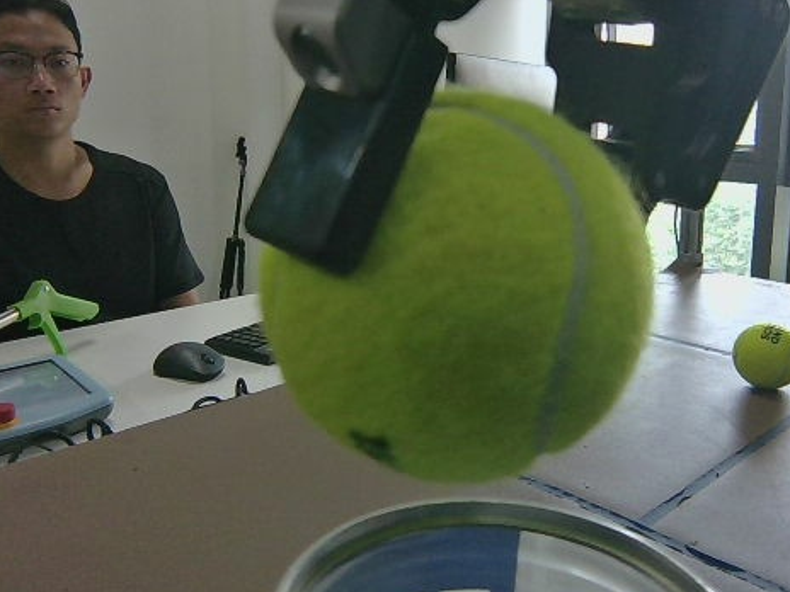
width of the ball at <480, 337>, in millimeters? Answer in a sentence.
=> The width across the ball at <480, 337> works out to 72 mm.
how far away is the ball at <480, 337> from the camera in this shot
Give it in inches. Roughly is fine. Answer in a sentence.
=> From the viewpoint of this photo, the ball at <480, 337> is 5 in away.
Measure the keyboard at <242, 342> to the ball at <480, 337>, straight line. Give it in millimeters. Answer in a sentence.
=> distance from the keyboard at <242, 342> to the ball at <480, 337> is roughly 1140 mm
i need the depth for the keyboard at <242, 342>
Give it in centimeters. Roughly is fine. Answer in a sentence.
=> The keyboard at <242, 342> has a depth from the camera of 122 cm.
